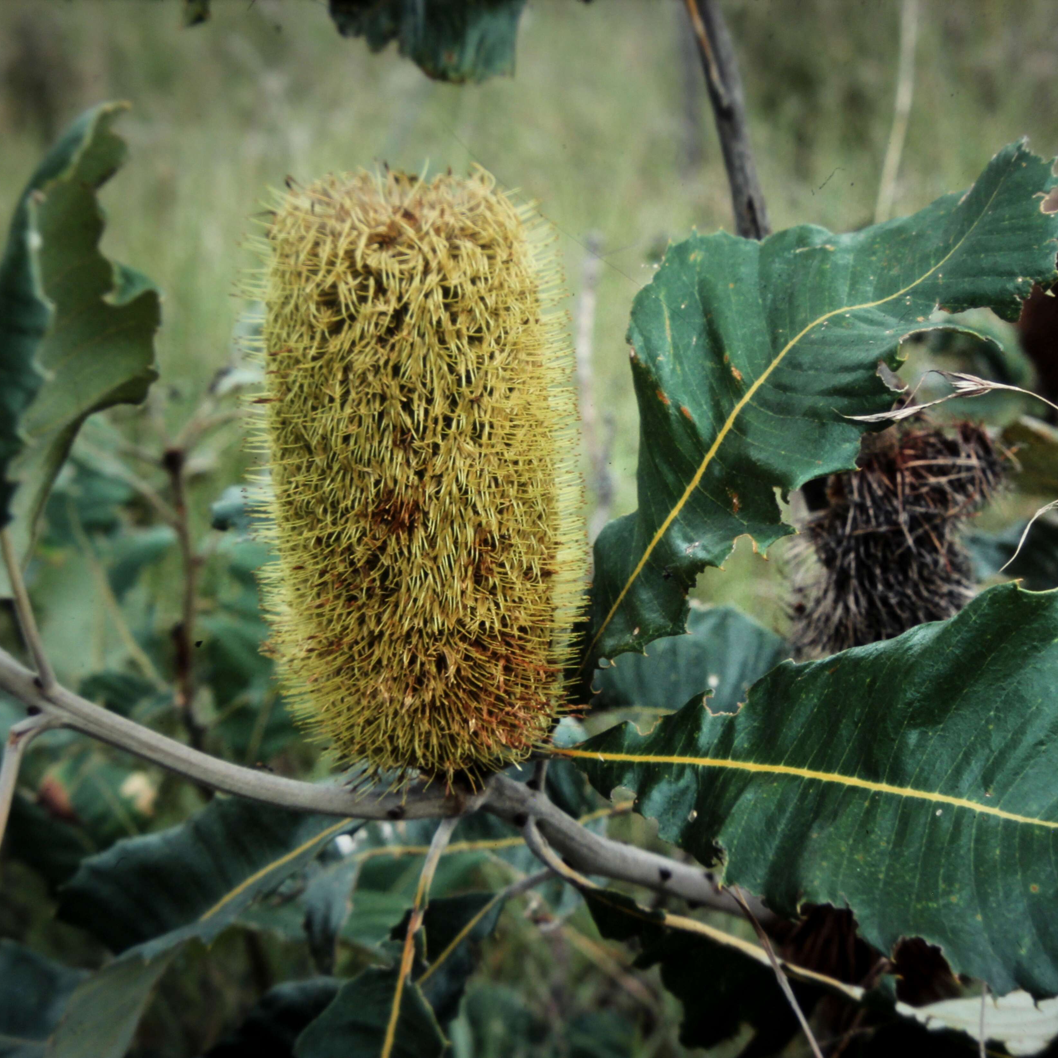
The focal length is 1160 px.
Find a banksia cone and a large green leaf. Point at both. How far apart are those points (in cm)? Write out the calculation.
Banksia cone: pixel (422, 472), depth: about 25.1 cm
Large green leaf: pixel (975, 792), depth: about 23.7 cm
Gap across the image: about 13.3 cm
Depth gap = 25.1 - 23.7 = 1.4 cm
Total distance = sqrt(gap across the image^2 + depth gap^2) = sqrt(13.3^2 + 1.4^2) = 13.4 cm
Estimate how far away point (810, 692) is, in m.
0.26
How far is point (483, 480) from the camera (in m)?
0.25
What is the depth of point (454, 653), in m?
0.26
